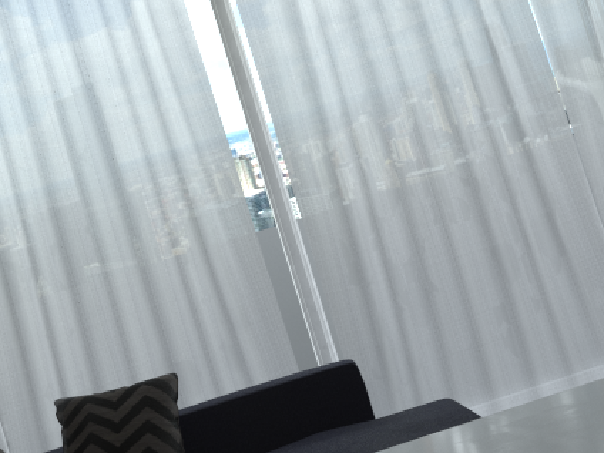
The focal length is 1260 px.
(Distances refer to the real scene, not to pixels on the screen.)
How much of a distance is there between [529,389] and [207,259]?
1.32 metres

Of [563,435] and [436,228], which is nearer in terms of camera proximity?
[563,435]

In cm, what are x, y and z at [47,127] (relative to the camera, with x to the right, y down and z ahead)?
(-98, -38, 486)

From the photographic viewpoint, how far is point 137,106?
191 inches

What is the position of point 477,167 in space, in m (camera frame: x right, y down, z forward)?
(0.69, -0.23, 4.88)

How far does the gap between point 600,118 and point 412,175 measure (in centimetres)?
78

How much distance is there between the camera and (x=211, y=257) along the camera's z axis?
4815 mm

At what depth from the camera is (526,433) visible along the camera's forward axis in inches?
23.3

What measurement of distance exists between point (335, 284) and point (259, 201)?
46cm

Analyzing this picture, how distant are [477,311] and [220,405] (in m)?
1.18

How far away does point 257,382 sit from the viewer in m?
4.82

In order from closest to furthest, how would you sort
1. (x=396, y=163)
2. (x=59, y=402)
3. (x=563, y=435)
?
(x=563, y=435) < (x=59, y=402) < (x=396, y=163)

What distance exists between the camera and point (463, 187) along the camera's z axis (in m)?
4.84

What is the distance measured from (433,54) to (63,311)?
5.66ft

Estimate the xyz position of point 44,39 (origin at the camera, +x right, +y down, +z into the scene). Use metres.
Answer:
(-0.99, -0.72, 4.86)

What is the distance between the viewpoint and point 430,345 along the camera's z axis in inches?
190

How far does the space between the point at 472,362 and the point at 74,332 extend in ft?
4.97

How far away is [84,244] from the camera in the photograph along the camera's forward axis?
486 centimetres

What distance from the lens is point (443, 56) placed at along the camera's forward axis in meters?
4.91

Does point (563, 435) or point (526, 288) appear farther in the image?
point (526, 288)

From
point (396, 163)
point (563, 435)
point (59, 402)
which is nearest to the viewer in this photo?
point (563, 435)

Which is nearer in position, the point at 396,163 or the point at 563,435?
the point at 563,435

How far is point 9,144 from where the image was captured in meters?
4.84
